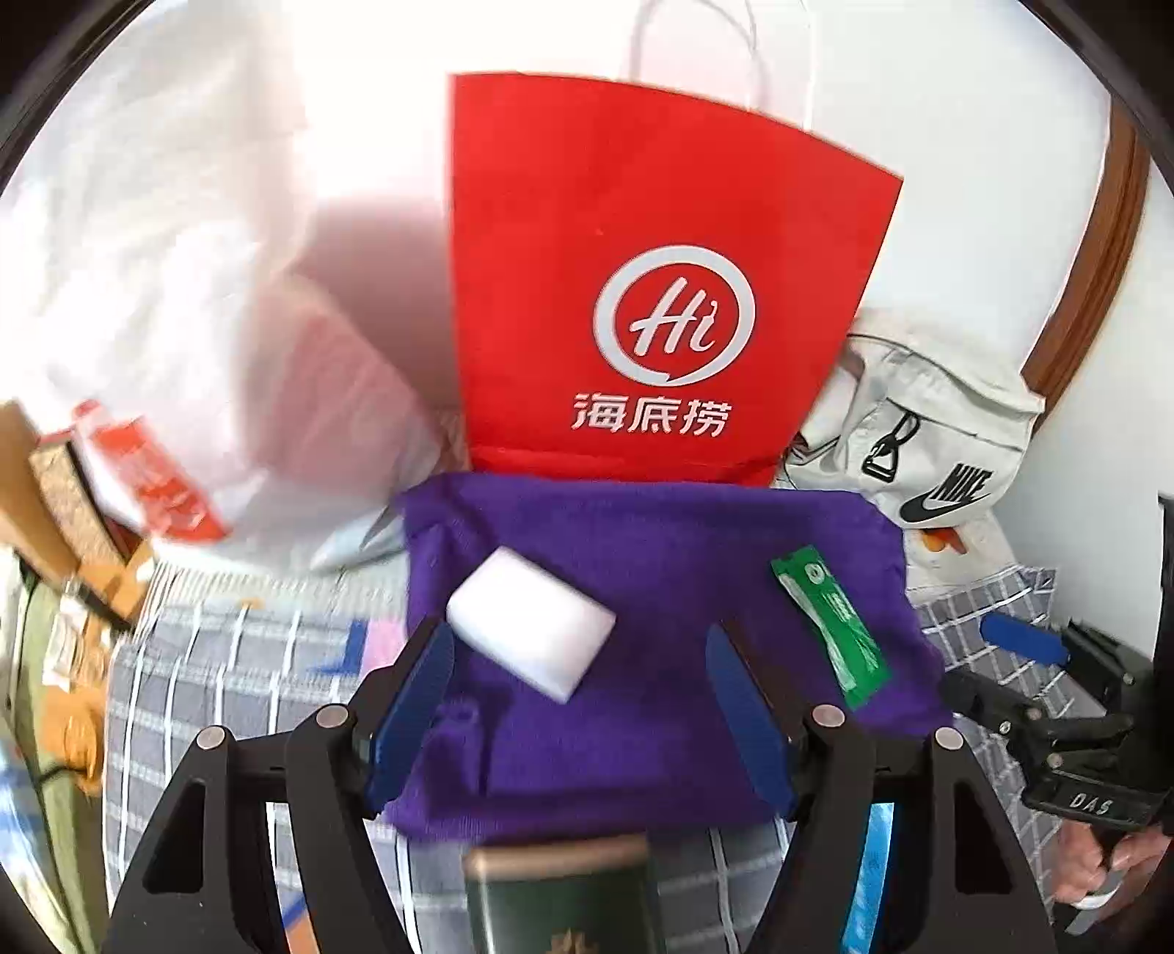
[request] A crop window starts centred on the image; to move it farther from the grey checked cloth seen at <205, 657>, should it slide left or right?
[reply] Right
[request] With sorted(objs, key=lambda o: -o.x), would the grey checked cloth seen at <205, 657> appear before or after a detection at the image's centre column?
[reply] After
